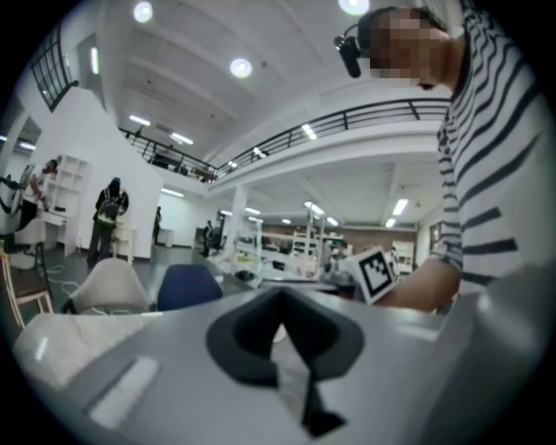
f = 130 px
Of point (317, 183) and point (168, 141), the one with the larger depth is point (168, 141).
Of point (210, 243) and point (284, 107), the one with the larger depth is point (210, 243).
Of point (212, 254) and point (245, 284), the one with the larger depth is point (212, 254).
The estimated depth of point (327, 194) from the camera is 12.1 feet.
A straight line from point (212, 254) to point (284, 107) would be 19.8 feet long.
From point (168, 141) to point (327, 194) it is 25.6 feet.
